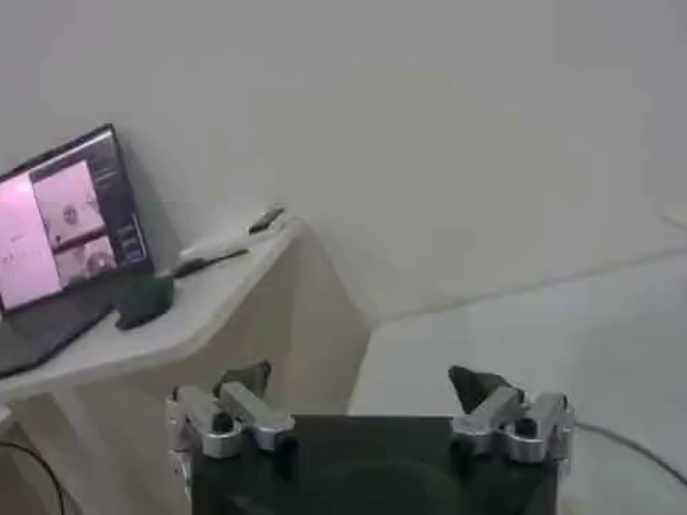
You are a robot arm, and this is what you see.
Operator: How much distance separates the camera from the point at x=417, y=267? (in mm) Answer in a sentence.
Robot: It's 714 mm away.
Operator: Quick check: how far is the point at x=335, y=163 from the point at x=301, y=328? (in mm) Tell me briefly.
Robot: Somewhere around 292 mm.
Operator: The point at x=417, y=267 is how far from the point at x=468, y=333? (in mm) Tell me briefly.
Robot: roughly 131 mm
Operator: Tell me the distance from the camera to the point at x=482, y=266. (in mm) Tell me briefly.
Robot: Estimated at 691 mm.
Operator: Given the point at x=301, y=328 and the point at x=335, y=163, return the one farther from the camera. Answer in a sentence.
Robot: I think the point at x=301, y=328.
Operator: Camera distance of the point at x=469, y=139? (in mm) Answer in a sentence.
Robot: I'd estimate 631 mm.
Operator: Please give distance of the point at x=469, y=139 from the point at x=511, y=84. (in mm) Tell me briefly.
Robot: Somewhere around 84 mm.
Operator: Range to the point at x=511, y=84? (in mm) Answer in a sentence.
Robot: The point at x=511, y=84 sits about 597 mm away.
